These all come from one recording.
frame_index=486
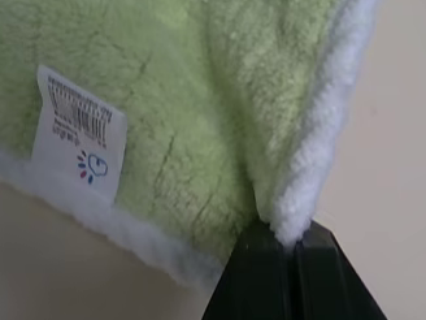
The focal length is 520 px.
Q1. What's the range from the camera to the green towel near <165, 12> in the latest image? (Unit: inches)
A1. about 5.5 inches

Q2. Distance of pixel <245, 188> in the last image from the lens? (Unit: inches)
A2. about 5.2 inches

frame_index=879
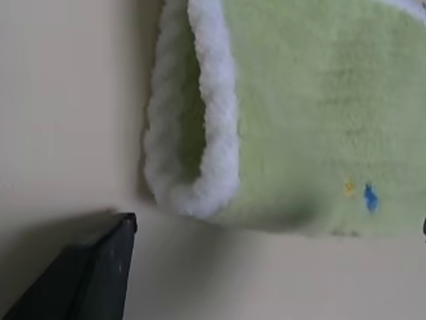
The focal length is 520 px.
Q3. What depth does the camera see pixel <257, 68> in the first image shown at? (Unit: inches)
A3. about 5.1 inches

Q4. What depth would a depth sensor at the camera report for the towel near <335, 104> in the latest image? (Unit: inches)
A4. about 7.9 inches

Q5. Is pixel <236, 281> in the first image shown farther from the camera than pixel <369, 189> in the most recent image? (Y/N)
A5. N

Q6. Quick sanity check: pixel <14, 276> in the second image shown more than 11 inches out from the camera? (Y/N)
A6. N

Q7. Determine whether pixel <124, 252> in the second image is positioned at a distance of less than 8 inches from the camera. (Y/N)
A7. Y

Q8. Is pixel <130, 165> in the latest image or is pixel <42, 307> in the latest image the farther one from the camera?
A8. pixel <130, 165> in the latest image

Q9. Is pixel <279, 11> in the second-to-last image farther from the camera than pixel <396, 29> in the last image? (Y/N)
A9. N

